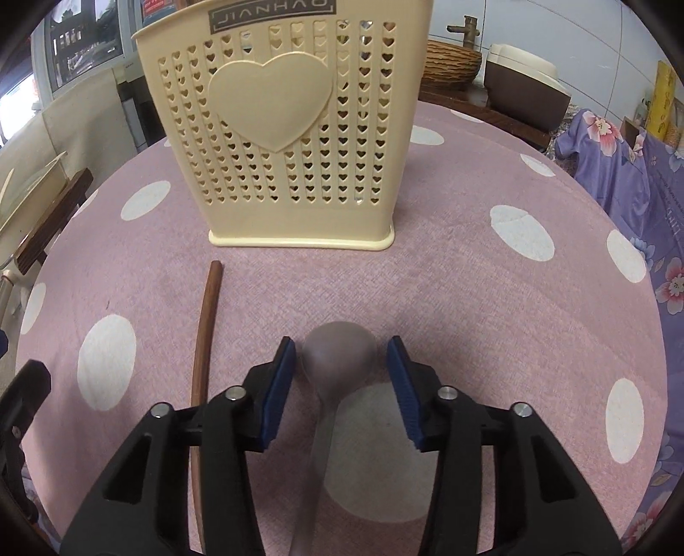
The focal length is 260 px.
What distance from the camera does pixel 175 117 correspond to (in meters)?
0.097

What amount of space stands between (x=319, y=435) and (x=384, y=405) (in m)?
0.033

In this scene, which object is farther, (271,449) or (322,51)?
(271,449)

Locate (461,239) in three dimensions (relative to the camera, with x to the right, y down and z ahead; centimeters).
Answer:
(9.0, -2.8, 17.9)

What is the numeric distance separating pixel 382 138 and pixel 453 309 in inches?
3.99

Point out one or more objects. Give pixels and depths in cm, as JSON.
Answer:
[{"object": "wicker basket", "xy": [449, 64], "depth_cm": 46.4}, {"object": "grey spoon", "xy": [337, 368], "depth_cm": 11.5}, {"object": "rice cooker", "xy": [526, 90], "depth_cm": 35.9}]

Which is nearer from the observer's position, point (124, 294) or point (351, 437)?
point (351, 437)

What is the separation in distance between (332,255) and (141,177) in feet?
1.013

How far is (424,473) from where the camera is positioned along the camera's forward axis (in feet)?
0.294

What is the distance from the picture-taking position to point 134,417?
3.85 inches

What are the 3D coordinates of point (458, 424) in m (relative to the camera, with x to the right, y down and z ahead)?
(0.034, 0.043, 0.062)

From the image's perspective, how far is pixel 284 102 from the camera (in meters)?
0.096

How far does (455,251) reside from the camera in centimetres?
17.1

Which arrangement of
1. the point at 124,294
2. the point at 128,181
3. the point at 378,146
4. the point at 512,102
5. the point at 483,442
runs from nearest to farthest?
the point at 483,442 → the point at 378,146 → the point at 124,294 → the point at 128,181 → the point at 512,102

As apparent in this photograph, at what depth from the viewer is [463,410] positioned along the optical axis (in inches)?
2.65

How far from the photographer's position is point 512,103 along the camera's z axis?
414mm

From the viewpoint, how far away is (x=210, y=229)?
17.0 cm

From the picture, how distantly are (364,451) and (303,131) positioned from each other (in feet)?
0.486
